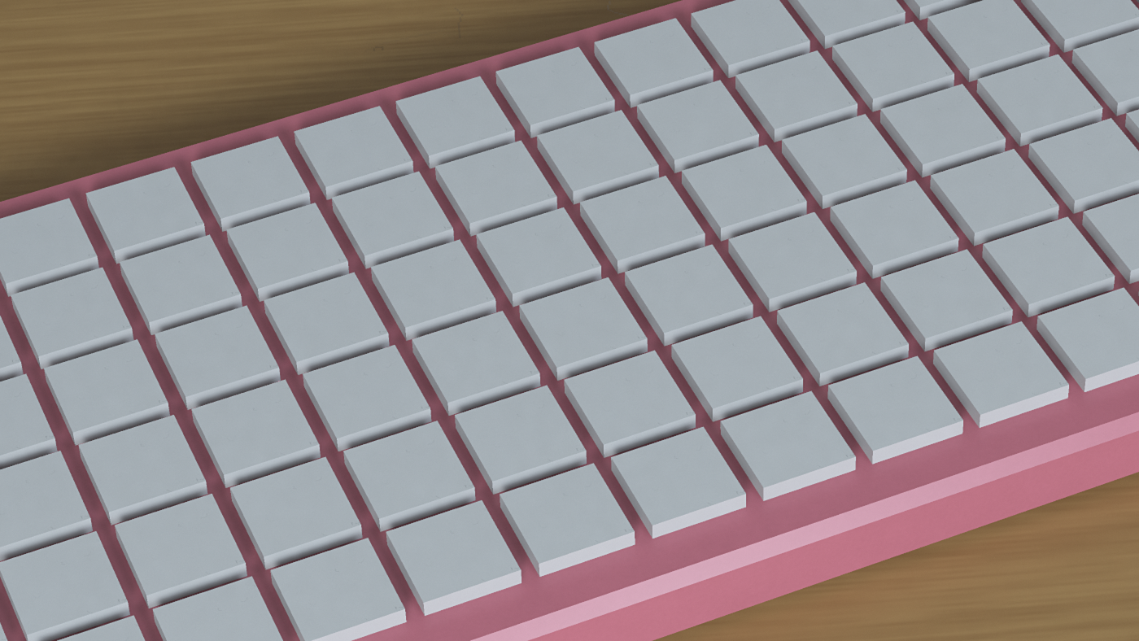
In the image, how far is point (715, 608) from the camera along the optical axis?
0.543 metres

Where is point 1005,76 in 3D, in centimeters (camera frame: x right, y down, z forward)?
(7.7, -4.3, 61.3)

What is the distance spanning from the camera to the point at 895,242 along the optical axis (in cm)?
58.3

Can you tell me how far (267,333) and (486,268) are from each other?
39mm

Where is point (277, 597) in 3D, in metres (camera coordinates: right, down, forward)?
(-0.045, 0.042, 0.535)

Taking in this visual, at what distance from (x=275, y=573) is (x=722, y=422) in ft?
0.248

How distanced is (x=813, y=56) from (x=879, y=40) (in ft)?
0.041

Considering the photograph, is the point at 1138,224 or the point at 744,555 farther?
the point at 1138,224

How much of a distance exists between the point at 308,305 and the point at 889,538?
0.342ft

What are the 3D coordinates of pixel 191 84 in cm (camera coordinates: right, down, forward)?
(-7.0, -4.4, 64.5)

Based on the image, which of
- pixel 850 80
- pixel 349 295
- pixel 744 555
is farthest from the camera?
pixel 850 80

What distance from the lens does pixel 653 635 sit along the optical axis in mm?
541

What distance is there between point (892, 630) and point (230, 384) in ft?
0.373

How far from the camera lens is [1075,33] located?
0.621 meters

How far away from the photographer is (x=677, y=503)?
21.35 inches

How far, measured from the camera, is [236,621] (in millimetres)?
528

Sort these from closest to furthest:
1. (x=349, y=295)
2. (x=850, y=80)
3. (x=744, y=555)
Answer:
(x=744, y=555) → (x=349, y=295) → (x=850, y=80)

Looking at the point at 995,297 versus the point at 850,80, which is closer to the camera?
the point at 995,297

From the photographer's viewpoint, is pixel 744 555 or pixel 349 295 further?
pixel 349 295

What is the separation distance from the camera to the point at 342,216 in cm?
59.2

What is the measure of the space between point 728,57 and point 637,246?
0.052 meters

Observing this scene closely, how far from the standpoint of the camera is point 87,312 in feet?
1.893

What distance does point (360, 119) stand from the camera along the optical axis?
61.0 cm
